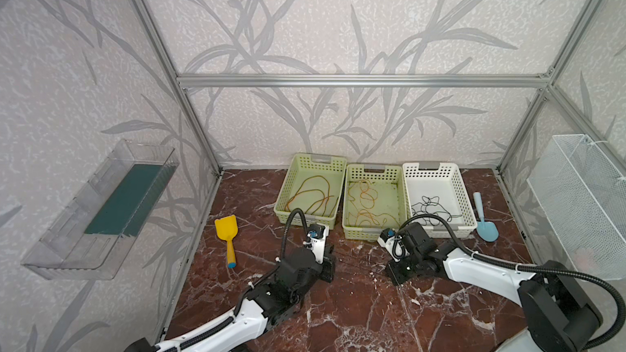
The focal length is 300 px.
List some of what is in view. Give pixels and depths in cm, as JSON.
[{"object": "orange cable", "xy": [363, 196], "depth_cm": 114.1}, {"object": "thick red cable", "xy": [287, 206], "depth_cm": 109.6}, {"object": "pink object in mesh basket", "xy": [585, 258], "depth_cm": 74.3}, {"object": "white wire mesh basket", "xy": [597, 236], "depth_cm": 78.7}, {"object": "yellow plastic scoop", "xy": [227, 227], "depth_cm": 104.2}]
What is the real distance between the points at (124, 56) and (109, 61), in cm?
5.9
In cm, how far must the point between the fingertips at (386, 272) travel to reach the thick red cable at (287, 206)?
43.2
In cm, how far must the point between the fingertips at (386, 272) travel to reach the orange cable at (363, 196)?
33.5
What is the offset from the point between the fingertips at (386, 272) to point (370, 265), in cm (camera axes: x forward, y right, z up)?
6.4, -4.4, 0.7
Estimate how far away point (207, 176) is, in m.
1.218
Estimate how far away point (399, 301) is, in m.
0.889
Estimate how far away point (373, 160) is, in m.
1.252
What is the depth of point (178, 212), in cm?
101.5
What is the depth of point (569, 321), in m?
0.457
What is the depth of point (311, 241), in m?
0.692
